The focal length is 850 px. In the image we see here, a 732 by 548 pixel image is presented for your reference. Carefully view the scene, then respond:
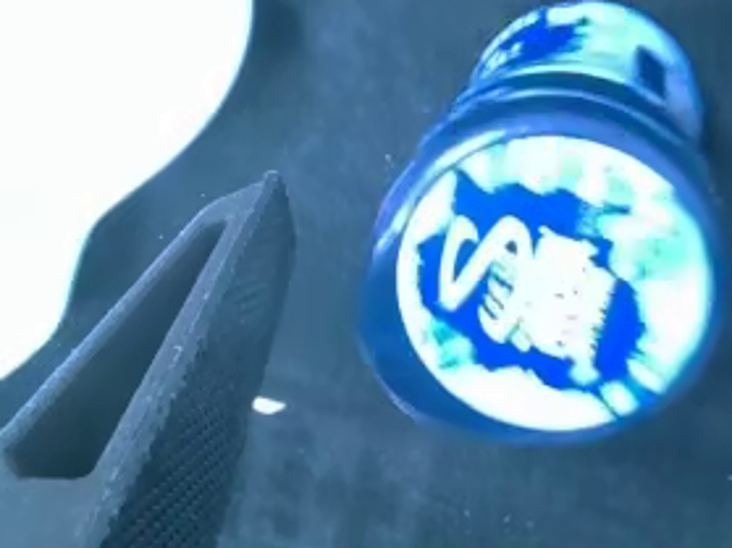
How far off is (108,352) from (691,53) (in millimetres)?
121

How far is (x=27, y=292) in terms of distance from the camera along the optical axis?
207mm

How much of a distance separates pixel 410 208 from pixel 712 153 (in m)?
0.09

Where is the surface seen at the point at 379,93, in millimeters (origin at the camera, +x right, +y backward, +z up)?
(3, -186, 39)

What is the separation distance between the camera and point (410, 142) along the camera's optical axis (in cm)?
18.9

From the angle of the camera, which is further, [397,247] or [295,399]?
[295,399]

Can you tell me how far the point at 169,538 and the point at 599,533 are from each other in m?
0.16

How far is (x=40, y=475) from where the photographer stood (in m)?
0.09

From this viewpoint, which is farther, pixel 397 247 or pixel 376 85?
pixel 376 85

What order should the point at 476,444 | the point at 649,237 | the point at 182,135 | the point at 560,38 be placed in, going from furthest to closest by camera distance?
the point at 476,444 → the point at 182,135 → the point at 560,38 → the point at 649,237

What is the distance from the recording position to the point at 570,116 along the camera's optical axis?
0.10 meters

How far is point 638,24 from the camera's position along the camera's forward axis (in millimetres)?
158

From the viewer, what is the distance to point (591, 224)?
0.344 ft

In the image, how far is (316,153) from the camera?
19.8 centimetres

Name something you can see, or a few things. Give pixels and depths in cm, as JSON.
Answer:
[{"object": "blue-lidded jar", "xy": [547, 292], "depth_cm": 10.8}]

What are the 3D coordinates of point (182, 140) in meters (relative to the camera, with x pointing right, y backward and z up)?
(-0.036, -0.180, 0.027)

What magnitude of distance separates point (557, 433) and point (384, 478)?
128 mm

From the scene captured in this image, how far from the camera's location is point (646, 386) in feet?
0.36
